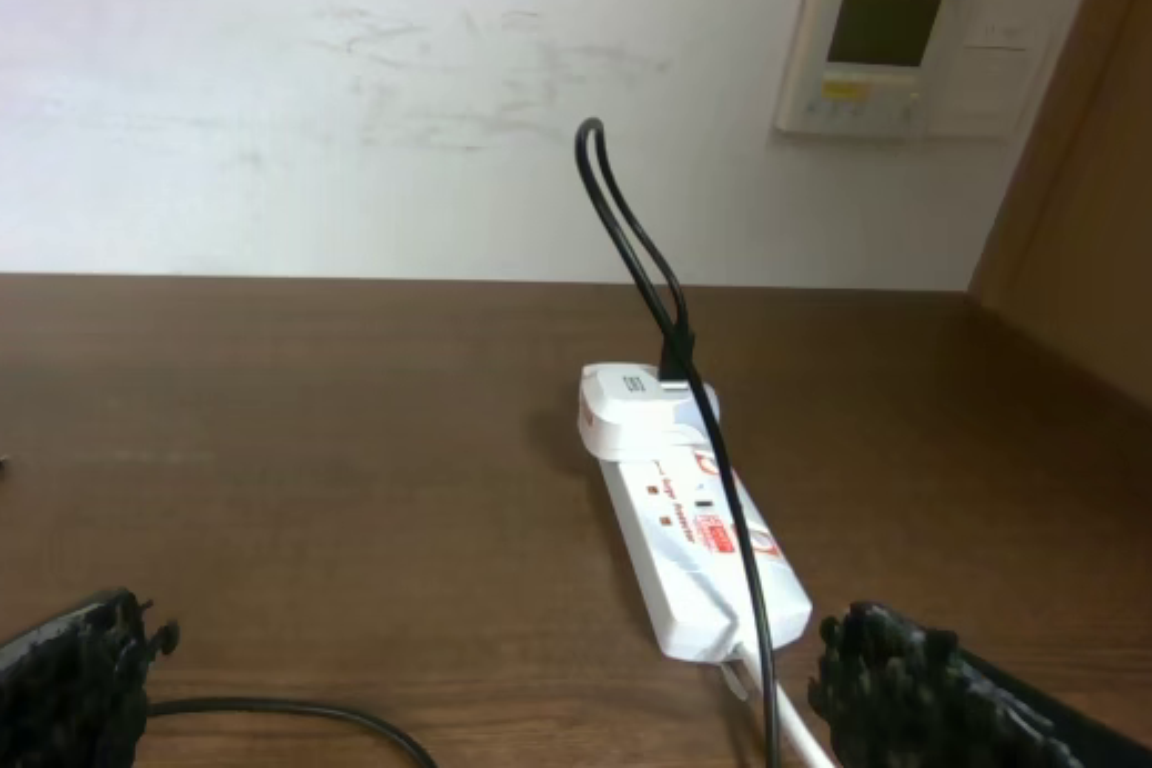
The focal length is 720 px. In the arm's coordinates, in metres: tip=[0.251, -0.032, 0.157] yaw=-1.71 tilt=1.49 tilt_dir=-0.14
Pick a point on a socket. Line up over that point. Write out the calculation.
Socket: at (693, 513)
Going straight down, the gripper lands: below the image
Gap right in the image ≈ 0.099 m
Gap up in the image ≈ 0.197 m
Image right, in the arm's axes = (cos(yaw), sin(yaw)) = (cos(-1.71), sin(-1.71)) = (-0.139, -0.990)
Image up, in the arm's axes = (-sin(yaw), cos(yaw)) = (0.990, -0.139)
Move = gap right × image right + gap up × image up = 0.099 × (-0.139, -0.990) + 0.197 × (0.990, -0.139) = (0.181, -0.125) m
Goal = tip + move = (0.251, -0.032) + (0.181, -0.125) = (0.432, -0.157) m
Distance to move = √(0.181² + (-0.125)²) = 0.220 m
Lined up already (within 0.02 m)? 0.220 ≥ 0.02, so no
